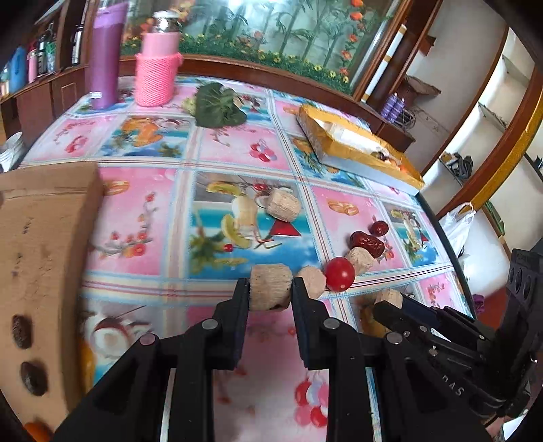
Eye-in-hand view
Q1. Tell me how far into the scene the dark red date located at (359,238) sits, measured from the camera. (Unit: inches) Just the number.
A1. 8.3

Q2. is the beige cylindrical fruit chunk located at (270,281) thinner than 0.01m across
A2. No

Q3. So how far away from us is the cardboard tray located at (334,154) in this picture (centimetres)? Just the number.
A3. 30.0

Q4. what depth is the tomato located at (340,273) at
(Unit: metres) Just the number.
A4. 0.167

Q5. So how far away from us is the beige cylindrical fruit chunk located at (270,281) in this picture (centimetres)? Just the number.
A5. 11.4

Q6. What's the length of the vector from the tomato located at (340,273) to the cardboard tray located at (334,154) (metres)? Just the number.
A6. 0.207

